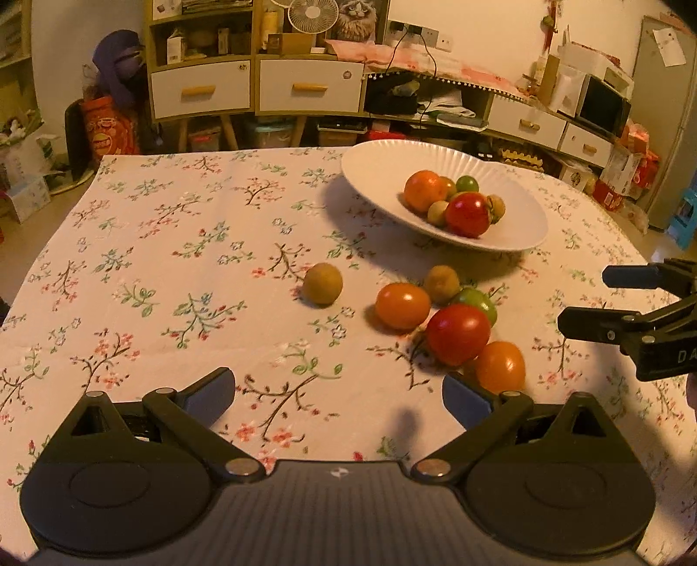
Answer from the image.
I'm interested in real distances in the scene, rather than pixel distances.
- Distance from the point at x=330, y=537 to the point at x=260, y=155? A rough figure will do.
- The distance is about 40 centimeters.
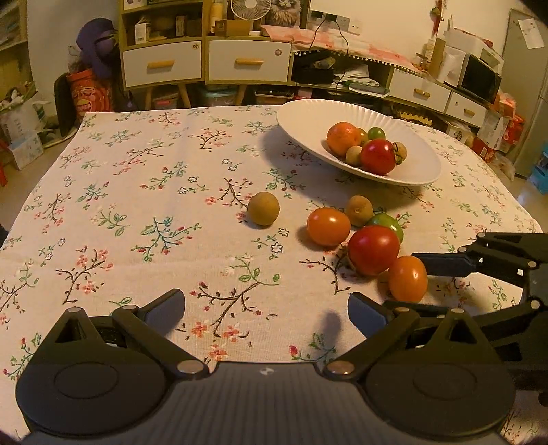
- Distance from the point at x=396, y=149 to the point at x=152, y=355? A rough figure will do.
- The distance is about 29 centimeters.
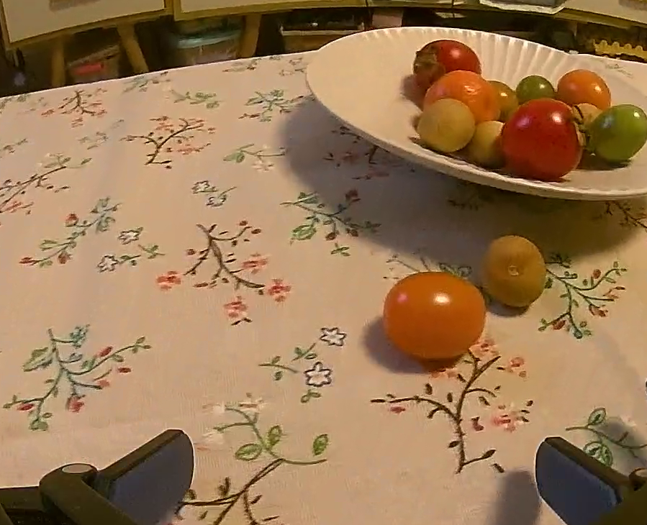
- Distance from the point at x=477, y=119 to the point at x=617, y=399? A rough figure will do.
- The distance is about 15 centimeters.
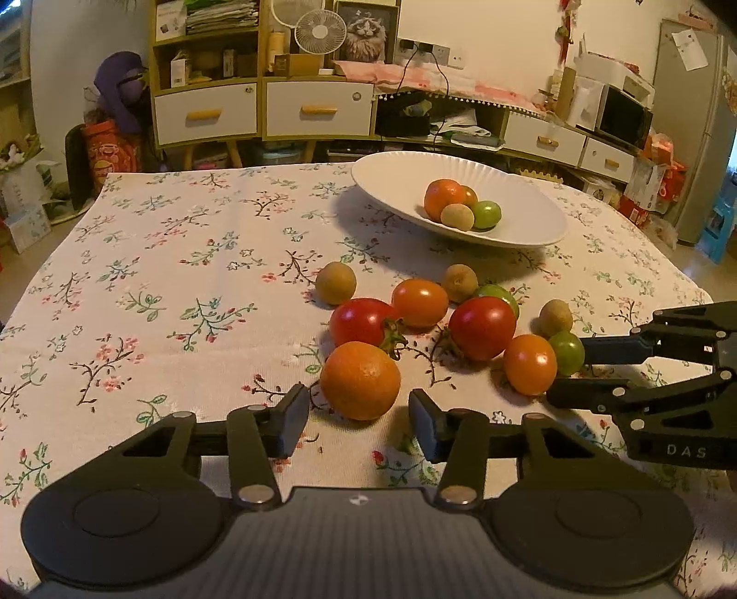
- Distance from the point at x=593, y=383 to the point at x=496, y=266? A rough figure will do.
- The distance is about 14 centimeters.
